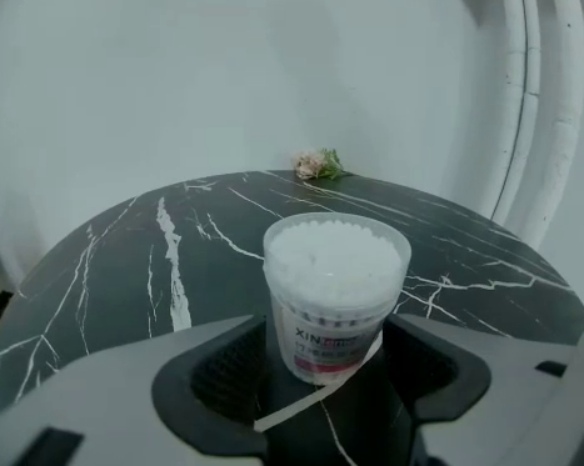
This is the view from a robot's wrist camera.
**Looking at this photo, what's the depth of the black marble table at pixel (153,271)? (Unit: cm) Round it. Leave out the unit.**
18

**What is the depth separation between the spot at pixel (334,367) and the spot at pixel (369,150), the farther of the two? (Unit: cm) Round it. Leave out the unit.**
55

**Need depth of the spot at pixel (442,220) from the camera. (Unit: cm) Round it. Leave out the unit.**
31

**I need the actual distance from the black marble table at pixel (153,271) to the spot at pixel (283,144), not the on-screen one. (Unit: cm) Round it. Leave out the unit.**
54

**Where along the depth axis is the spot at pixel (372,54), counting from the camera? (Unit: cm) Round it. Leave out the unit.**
47

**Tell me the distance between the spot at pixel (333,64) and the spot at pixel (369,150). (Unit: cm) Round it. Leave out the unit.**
33

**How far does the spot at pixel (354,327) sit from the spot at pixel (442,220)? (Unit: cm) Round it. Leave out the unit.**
37

